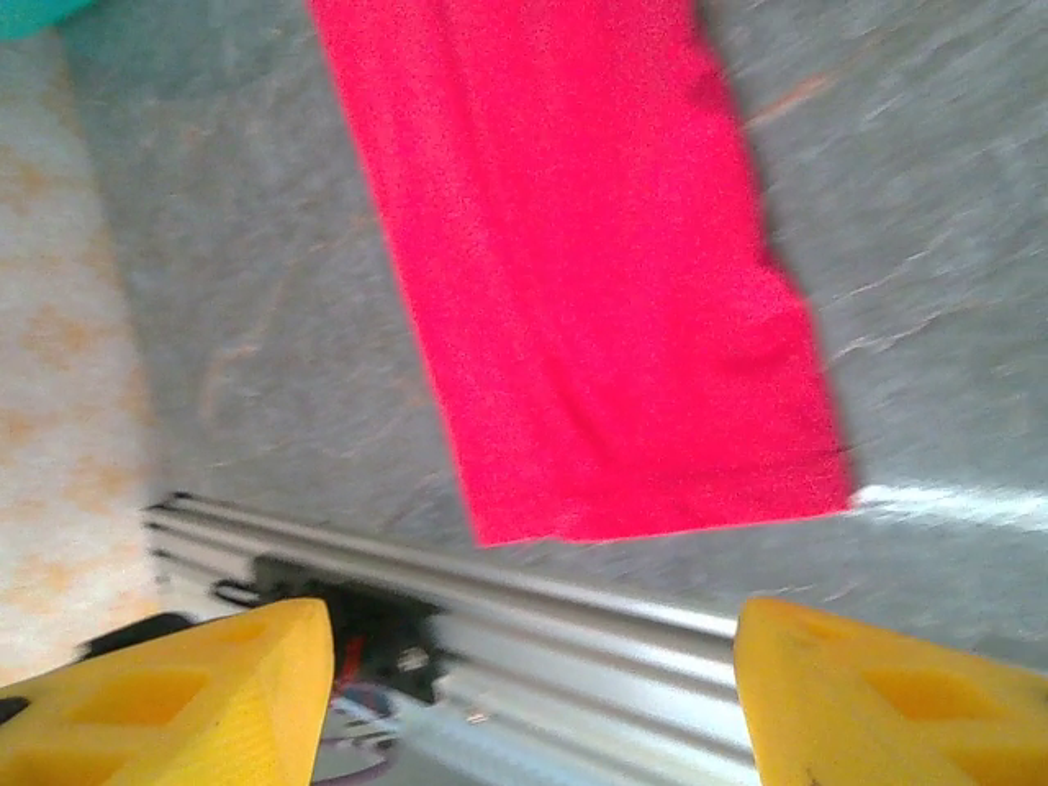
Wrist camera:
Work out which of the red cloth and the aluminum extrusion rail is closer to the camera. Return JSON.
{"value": "red cloth"}

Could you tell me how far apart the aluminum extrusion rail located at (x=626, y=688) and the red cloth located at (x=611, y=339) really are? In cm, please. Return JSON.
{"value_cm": 17.0}

